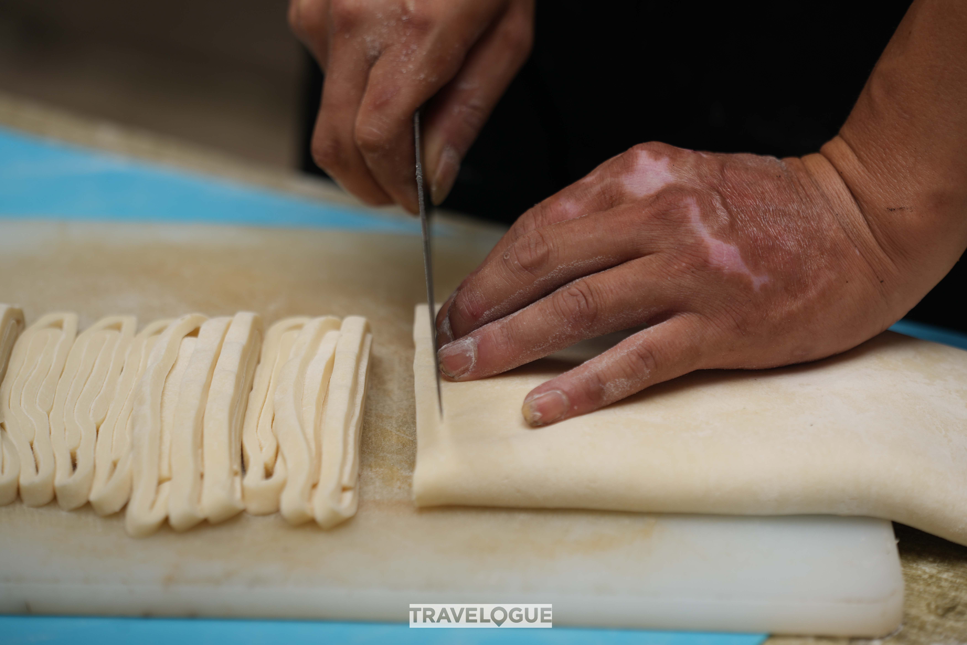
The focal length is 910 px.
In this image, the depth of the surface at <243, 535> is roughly 333 mm.
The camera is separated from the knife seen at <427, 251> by 362 mm.
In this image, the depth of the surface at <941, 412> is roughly 367 mm.
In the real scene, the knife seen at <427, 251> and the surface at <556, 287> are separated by 55 mm, point to point.
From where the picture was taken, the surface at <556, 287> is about 373 mm away.
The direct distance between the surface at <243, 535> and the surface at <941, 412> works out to 278 mm.
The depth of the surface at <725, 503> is 335 mm.
